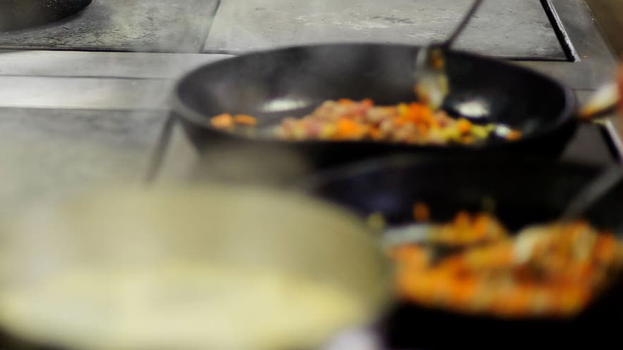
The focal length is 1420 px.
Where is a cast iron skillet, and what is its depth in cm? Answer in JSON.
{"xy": [363, 79], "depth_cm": 102.4}
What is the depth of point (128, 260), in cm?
76.6
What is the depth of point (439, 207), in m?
0.823
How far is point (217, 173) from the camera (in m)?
0.876
